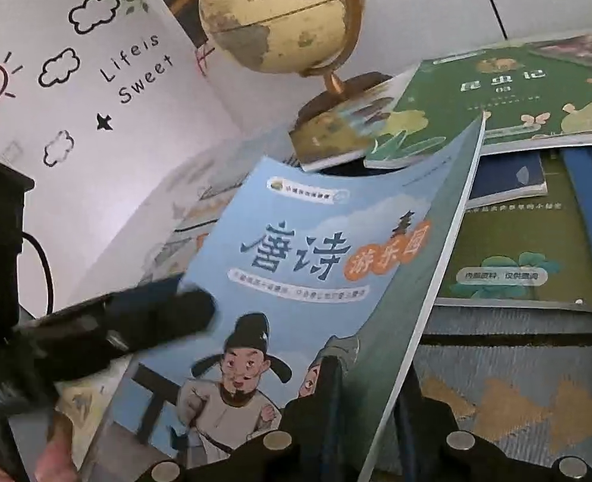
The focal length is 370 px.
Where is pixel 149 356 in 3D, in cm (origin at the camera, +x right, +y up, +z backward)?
(-8.4, -6.1, -18.7)

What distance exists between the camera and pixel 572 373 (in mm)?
94

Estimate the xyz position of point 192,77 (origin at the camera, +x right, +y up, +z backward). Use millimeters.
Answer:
(-637, 954, -1952)

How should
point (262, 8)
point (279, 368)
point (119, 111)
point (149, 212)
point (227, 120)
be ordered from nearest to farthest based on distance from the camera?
point (279, 368) < point (262, 8) < point (149, 212) < point (119, 111) < point (227, 120)

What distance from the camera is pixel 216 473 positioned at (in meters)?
0.068

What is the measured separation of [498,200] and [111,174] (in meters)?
1.776

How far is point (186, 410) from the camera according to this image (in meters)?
0.168

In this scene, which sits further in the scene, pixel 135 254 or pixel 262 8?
pixel 135 254

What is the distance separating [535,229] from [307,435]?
0.127 metres

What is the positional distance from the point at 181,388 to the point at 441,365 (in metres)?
0.129

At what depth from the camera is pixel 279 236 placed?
7.97 inches

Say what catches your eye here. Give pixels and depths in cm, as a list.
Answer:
- globe (275, 3): 30.2 cm
- light blue picture book (310, 259): 18.6 cm

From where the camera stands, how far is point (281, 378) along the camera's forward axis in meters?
0.157

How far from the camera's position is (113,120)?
1.604 m

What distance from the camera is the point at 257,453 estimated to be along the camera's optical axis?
73 mm

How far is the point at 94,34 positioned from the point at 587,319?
7.045 ft

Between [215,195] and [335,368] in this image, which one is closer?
[335,368]

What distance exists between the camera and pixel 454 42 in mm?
413
